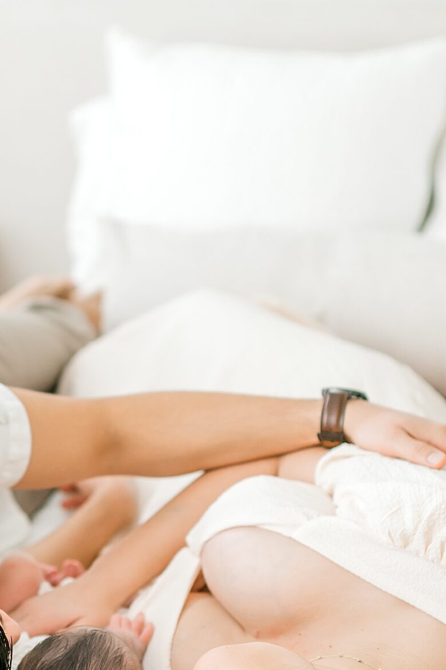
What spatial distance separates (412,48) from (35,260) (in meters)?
1.00

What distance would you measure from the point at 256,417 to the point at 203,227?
0.82 metres

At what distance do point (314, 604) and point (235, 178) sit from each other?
4.04 feet

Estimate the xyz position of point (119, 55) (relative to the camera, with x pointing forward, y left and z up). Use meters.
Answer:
(2.37, 0.22, 0.59)

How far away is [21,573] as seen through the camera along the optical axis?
128cm

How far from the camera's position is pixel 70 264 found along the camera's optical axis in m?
2.62

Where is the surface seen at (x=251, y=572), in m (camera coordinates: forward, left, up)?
(1.12, -0.03, -0.25)

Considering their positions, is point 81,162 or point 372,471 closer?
point 372,471

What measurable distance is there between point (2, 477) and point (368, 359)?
23.4 inches

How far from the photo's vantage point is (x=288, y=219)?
213cm

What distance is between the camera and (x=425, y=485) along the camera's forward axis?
112 centimetres

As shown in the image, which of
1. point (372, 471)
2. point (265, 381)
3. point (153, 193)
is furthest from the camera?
point (153, 193)

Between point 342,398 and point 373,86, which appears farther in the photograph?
point 373,86

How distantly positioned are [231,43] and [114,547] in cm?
144

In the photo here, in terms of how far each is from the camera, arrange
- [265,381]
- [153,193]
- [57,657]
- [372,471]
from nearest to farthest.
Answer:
[57,657]
[372,471]
[265,381]
[153,193]

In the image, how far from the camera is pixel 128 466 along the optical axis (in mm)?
1329

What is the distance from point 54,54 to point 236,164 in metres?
0.63

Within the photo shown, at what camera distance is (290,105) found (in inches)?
85.9

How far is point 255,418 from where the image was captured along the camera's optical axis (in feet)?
4.44

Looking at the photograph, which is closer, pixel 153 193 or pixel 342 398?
pixel 342 398

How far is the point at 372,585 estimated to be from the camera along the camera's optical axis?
3.48 feet

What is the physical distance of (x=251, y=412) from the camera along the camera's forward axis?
53.5 inches

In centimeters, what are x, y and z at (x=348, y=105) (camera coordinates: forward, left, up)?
(217, -24, 44)
